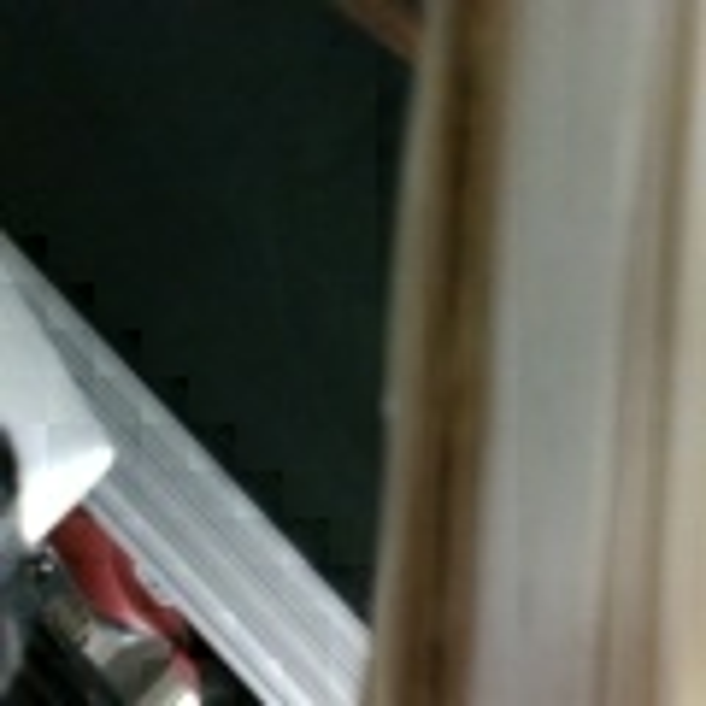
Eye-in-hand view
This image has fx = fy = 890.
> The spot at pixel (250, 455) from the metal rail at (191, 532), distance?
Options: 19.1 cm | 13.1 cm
19.1 cm
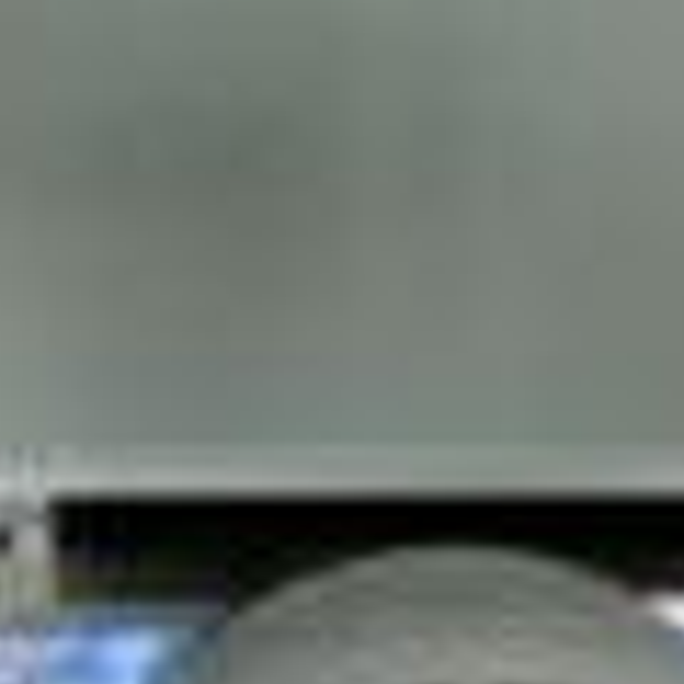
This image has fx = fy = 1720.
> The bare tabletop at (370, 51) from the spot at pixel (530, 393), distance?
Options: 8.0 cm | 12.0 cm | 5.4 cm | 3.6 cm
5.4 cm
